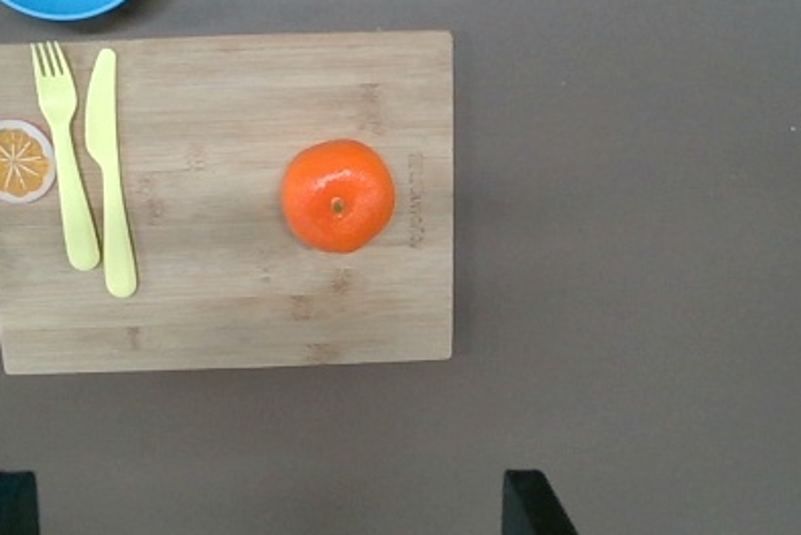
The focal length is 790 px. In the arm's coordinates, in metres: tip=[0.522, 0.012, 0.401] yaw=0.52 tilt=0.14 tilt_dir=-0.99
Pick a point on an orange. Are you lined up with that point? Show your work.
Orange: pixel (340, 192)
Spot straight below the gripper: (300, 160)
Offset right in the image ≈ 0.025 m
Offset up in the image ≈ -0.015 m
Image right, in the arm's axes = (cos(yaw), sin(yaw)) = (cos(0.52), sin(0.52)) = (0.868, 0.497)
Image up, in the arm's axes = (-sin(yaw), cos(yaw)) = (-0.497, 0.868)
Move = offset right × image right + offset up × image up = 0.025 × (0.868, 0.497) + (-0.015) × (-0.497, 0.868) = (0.029, -0.001) m
Goal = tip + move = (0.522, 0.012) + (0.029, -0.001) = (0.551, 0.011) m
Length of the move = √(0.029² + (-0.001)²) = 0.029 m
Lined up (within 0.02 m)? 0.029 ≥ 0.02, so no
